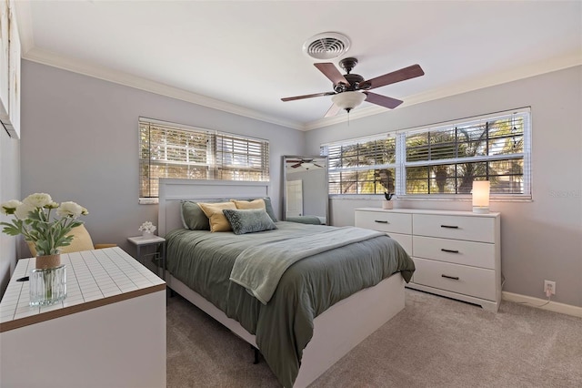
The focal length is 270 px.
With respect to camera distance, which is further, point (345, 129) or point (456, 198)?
point (345, 129)

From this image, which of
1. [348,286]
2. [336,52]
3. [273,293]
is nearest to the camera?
[273,293]

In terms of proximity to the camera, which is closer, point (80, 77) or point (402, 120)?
point (80, 77)

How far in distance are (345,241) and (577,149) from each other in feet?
7.99

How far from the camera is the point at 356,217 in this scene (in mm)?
3740

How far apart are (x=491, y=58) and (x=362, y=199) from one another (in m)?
2.27

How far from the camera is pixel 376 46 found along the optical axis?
2328 millimetres

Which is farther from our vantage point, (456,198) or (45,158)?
(456,198)

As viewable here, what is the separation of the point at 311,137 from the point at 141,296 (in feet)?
14.1

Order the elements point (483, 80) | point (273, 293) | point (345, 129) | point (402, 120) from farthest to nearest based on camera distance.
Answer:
point (345, 129) → point (402, 120) → point (483, 80) → point (273, 293)

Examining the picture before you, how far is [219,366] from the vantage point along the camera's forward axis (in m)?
1.79

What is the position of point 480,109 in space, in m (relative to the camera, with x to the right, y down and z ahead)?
(2.20, -0.98, 3.09)

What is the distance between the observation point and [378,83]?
2.22m

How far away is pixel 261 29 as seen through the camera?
209cm

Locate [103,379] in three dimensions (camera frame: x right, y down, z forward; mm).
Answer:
(-674, 664, 956)

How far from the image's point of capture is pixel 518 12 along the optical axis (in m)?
1.90

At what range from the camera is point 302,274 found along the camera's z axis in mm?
1627

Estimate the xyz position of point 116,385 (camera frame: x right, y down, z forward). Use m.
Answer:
(-0.64, 0.71, 0.98)

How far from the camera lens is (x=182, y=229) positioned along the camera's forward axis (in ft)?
10.2

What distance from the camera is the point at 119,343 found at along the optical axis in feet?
3.26

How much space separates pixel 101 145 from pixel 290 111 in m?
2.55

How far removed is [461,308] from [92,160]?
4.05 metres

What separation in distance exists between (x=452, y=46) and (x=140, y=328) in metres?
3.01
